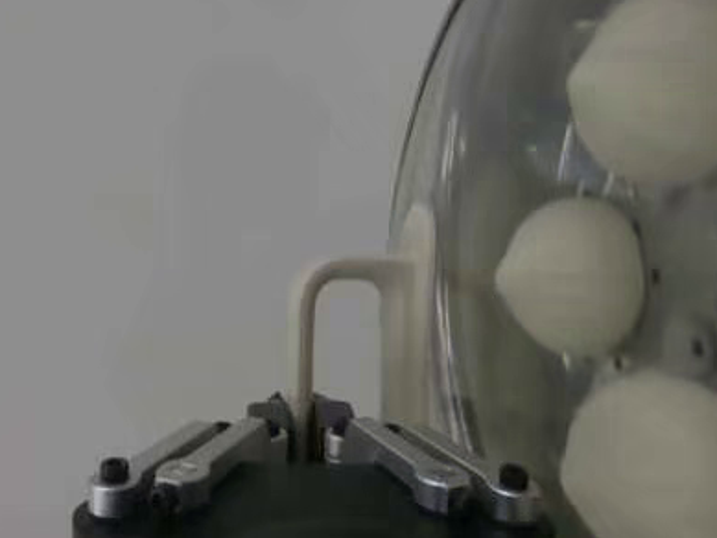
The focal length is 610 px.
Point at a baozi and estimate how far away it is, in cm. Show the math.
Position in the image: (575, 275)
Opposite edges: (542, 345), (611, 206)
Apparent size = √((611 - 542)² + (345 - 206)²) = 155 px
Real size ≈ 7.1 cm
Depth = focal length · real size / apparent size = 610 · 7.1 / 155 = 27.9 cm
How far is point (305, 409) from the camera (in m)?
0.219
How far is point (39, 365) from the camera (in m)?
0.504
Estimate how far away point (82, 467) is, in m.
0.504
